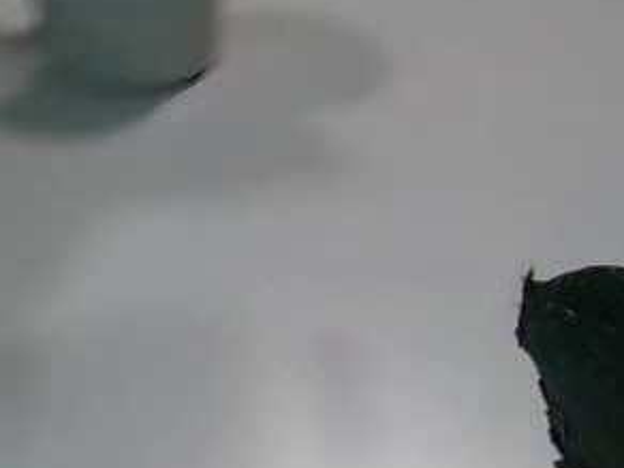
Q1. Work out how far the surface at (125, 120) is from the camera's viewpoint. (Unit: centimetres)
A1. 34.4

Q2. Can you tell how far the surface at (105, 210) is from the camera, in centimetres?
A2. 30.4

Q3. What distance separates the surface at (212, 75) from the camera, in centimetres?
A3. 37.6

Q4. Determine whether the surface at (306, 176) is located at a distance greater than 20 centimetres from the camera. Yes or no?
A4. Yes

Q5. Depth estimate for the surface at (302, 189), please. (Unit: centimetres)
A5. 32.3

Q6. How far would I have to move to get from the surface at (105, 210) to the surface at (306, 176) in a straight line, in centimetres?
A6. 7.7

